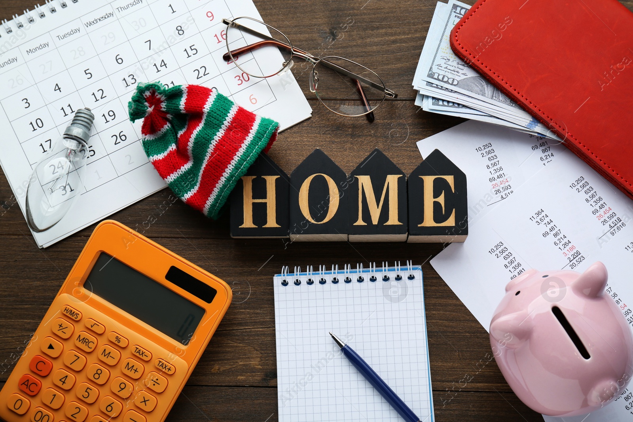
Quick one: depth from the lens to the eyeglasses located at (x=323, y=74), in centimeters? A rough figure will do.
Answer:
40 cm
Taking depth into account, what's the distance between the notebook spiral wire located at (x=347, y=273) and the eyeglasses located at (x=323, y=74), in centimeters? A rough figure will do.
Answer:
15 cm
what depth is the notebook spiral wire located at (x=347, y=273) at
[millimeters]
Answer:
389 mm
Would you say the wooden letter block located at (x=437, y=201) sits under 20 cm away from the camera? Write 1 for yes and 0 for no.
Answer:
0
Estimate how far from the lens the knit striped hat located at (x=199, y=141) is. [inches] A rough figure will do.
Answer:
15 in
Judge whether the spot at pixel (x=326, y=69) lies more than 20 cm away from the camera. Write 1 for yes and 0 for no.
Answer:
1
